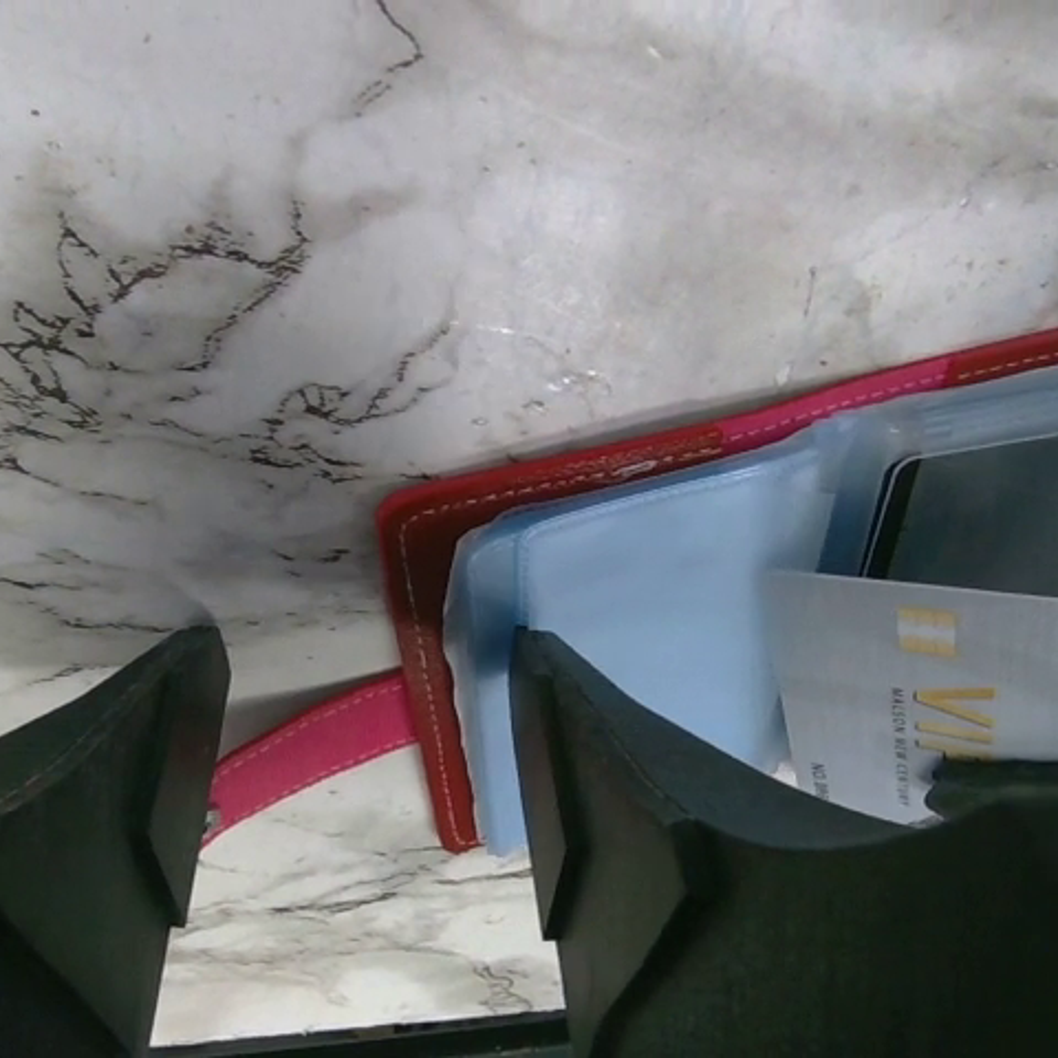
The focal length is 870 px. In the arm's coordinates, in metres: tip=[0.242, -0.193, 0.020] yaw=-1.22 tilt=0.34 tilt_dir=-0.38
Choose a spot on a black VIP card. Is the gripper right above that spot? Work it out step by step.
Black VIP card: pixel (1001, 516)
Where the gripper would land: (357, 621)
Error right in the picture ≈ 0.114 m
Error up in the picture ≈ 0.016 m
Picture right, in the arm's axes = (cos(yaw), sin(yaw)) = (cos(-1.22), sin(-1.22)) = (0.344, -0.939)
Picture up, in the arm's axes = (-sin(yaw), cos(yaw)) = (0.939, 0.344)
Move = error right × picture right + error up × picture up = 0.114 × (0.344, -0.939) + 0.016 × (0.939, 0.344) = (0.054, -0.102) m
New position = tip + move = (0.242, -0.193) + (0.054, -0.102) = (0.296, -0.295) m
Distance to move = √(0.054² + (-0.102)²) = 0.115 m
Lined up (within 0.02 m)? 0.115 ≥ 0.02, so no
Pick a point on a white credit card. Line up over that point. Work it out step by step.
White credit card: pixel (898, 673)
Where the gripper would land: (357, 621)
Error right in the picture ≈ 0.092 m
Error up in the picture ≈ -0.006 m
Picture right, in the arm's axes = (cos(yaw), sin(yaw)) = (cos(-1.22), sin(-1.22)) = (0.344, -0.939)
Picture up, in the arm's axes = (-sin(yaw), cos(yaw)) = (0.939, 0.344)
Move = error right × picture right + error up × picture up = 0.092 × (0.344, -0.939) + (-0.006) × (0.939, 0.344) = (0.026, -0.088) m
New position = tip + move = (0.242, -0.193) + (0.026, -0.088) = (0.268, -0.281) m
Distance to move = √(0.026² + (-0.088)²) = 0.092 m
Lined up already (within 0.02 m)? 0.092 ≥ 0.02, so no
